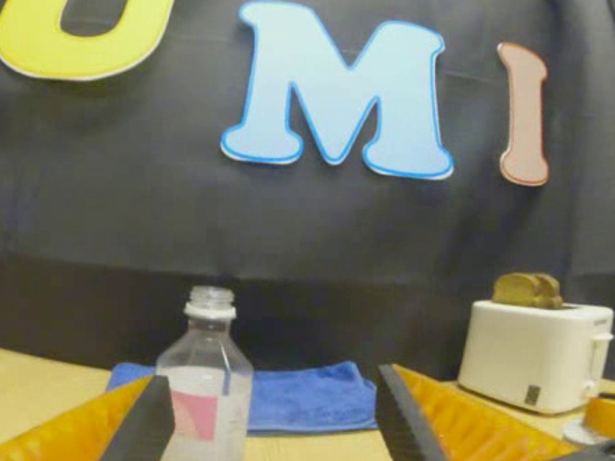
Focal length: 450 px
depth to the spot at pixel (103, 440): 10 cm
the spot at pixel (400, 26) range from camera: 72 cm
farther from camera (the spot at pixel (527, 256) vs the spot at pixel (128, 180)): the spot at pixel (527, 256)
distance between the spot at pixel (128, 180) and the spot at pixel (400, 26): 57 cm
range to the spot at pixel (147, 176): 60 cm
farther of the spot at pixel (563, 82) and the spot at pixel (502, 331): the spot at pixel (563, 82)
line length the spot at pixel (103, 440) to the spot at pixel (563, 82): 108 cm
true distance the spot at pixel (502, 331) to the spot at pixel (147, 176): 59 cm
